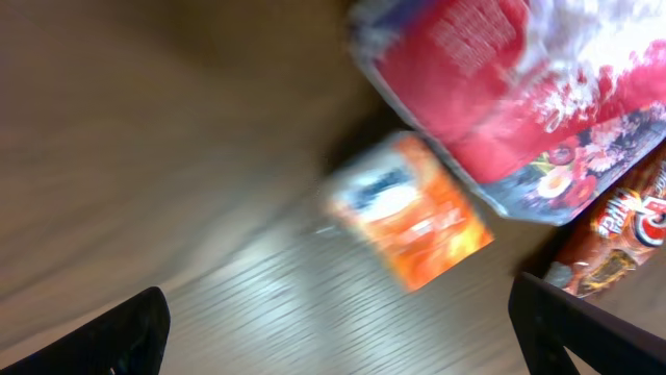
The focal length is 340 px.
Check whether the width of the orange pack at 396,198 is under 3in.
yep
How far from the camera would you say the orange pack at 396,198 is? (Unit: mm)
155
